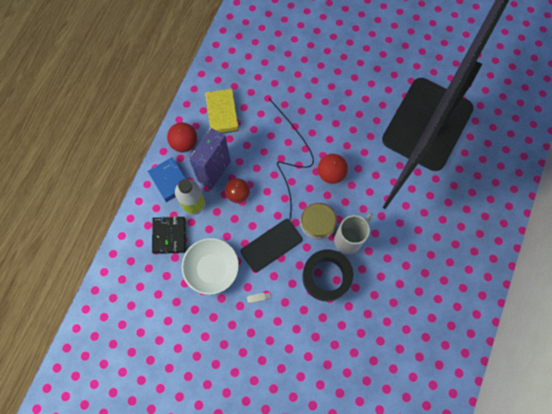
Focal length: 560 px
From the lens, the box at [166, 178] is about 134cm away.
By my estimate, the point at [296, 234] is 133cm from the camera.
distance from the point at [303, 146] to the phone at [271, 245] is roughly 27cm
Between the bowl at [210, 266] and the point at [147, 120], the nearer to the camera turns out to be the bowl at [210, 266].
The distance from the camera to the can at [318, 221] is 131cm.
The point at [147, 120] lies at a distance from the point at [145, 145] of about 10cm.
